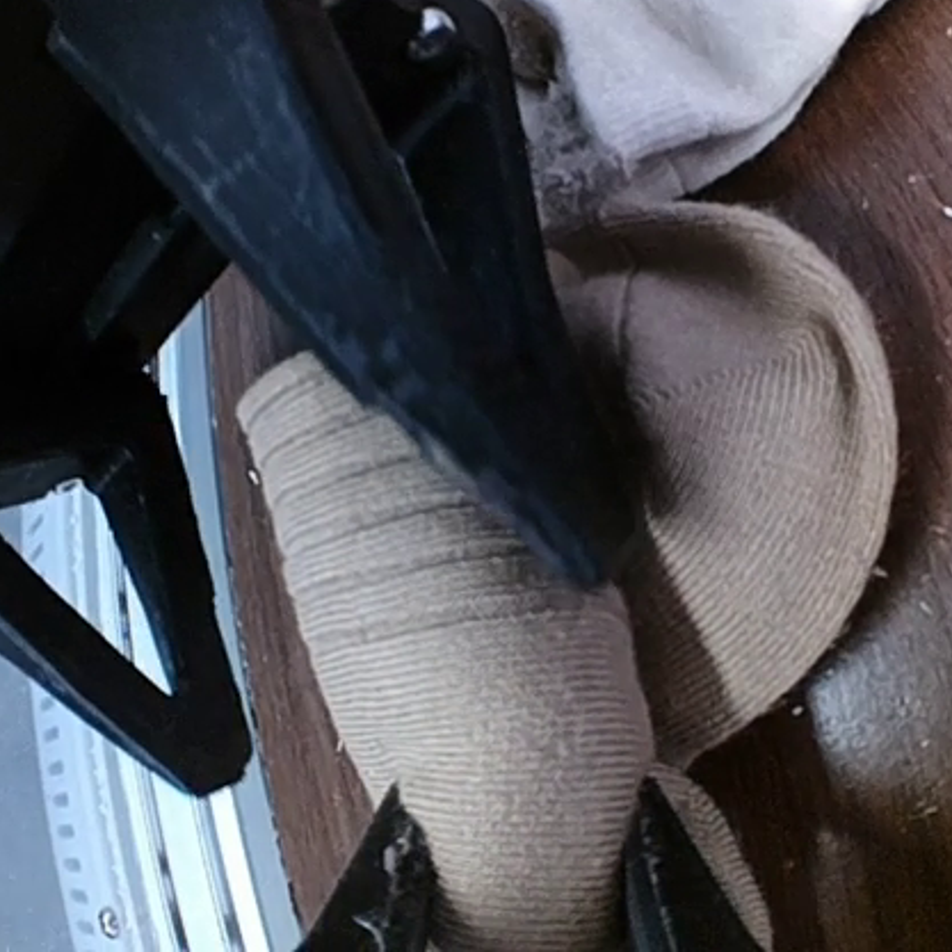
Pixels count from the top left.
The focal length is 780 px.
Are the gripper fingertips closer than 3 inches to the tan sock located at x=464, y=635?
A) Yes
B) No
Answer: A
